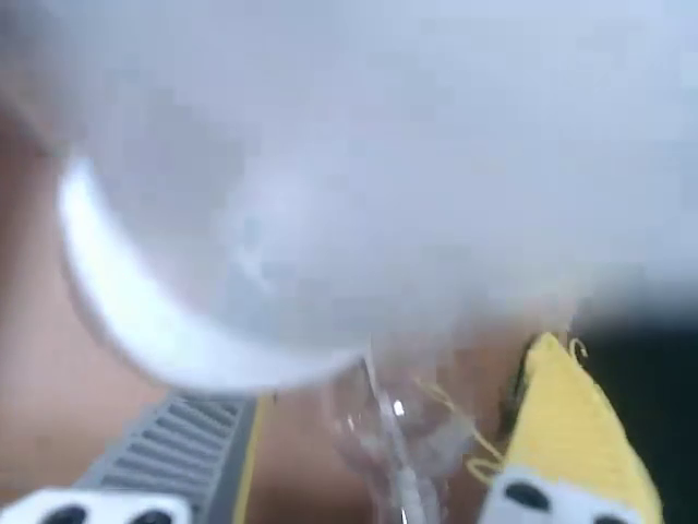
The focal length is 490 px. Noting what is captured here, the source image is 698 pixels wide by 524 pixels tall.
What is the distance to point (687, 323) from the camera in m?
0.19

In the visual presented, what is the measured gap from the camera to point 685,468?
19.5cm

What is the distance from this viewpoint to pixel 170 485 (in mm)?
90

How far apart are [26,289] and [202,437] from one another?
0.08 meters

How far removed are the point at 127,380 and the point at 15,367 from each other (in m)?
0.03

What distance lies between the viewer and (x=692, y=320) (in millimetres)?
192

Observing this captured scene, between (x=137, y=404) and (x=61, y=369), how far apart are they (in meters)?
0.02

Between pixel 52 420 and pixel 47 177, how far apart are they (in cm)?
7.0

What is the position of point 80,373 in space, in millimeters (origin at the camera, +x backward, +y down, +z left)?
(-147, 35, 75)

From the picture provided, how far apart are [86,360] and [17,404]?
2.2 cm

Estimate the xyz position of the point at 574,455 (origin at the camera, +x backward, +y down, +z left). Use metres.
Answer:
(-0.094, 0.038, -0.045)

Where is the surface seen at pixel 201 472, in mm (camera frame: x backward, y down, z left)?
(-93, 41, 25)

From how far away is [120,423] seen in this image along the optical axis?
148 millimetres

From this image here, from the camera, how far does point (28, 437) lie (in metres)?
0.14

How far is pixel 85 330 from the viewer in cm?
14.7

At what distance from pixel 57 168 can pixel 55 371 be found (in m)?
0.06

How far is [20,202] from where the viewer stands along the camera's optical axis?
14.0cm

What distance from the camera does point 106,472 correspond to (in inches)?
3.52
